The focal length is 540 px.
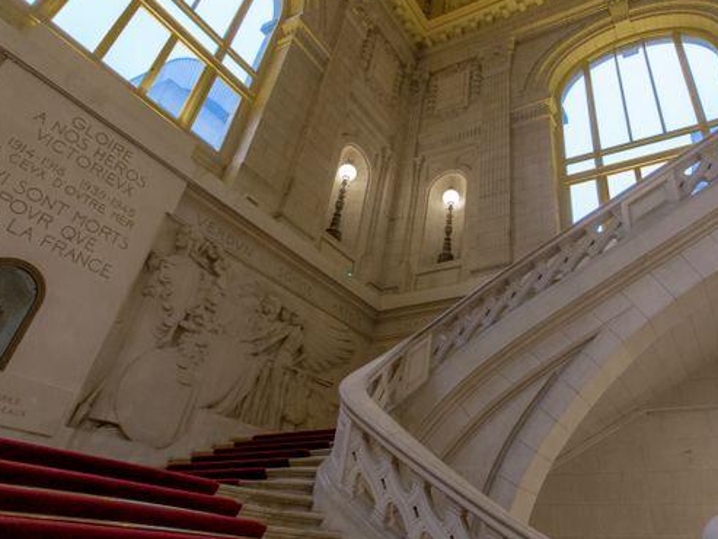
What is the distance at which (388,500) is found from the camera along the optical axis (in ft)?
11.1

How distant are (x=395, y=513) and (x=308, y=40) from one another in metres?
7.91

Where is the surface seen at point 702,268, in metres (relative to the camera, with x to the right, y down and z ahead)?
(2.80, 0.00, 3.95)

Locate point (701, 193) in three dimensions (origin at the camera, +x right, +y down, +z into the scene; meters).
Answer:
(2.92, -0.64, 4.07)

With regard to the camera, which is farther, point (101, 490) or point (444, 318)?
point (444, 318)

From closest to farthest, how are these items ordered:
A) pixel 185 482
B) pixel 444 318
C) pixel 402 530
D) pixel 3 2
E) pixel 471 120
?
pixel 402 530
pixel 185 482
pixel 444 318
pixel 3 2
pixel 471 120

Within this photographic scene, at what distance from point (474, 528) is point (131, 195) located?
498 centimetres

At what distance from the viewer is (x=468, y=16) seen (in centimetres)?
1117

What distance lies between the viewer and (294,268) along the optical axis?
797 cm

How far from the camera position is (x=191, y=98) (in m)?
7.72

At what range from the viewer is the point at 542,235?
8.26m

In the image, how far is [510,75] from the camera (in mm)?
10027

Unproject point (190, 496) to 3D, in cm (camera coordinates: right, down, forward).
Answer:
(-85, 121, 342)

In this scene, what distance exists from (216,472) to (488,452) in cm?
225

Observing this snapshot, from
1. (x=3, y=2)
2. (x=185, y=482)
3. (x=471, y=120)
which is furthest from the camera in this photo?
(x=471, y=120)

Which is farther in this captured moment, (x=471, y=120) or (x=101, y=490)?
(x=471, y=120)

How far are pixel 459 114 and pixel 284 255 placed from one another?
489cm

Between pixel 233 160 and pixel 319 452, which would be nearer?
pixel 319 452

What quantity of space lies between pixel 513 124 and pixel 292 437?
666cm

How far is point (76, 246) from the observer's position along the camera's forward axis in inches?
232

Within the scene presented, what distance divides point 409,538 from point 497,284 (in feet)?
7.99

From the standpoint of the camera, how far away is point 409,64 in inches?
456

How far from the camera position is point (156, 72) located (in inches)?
289
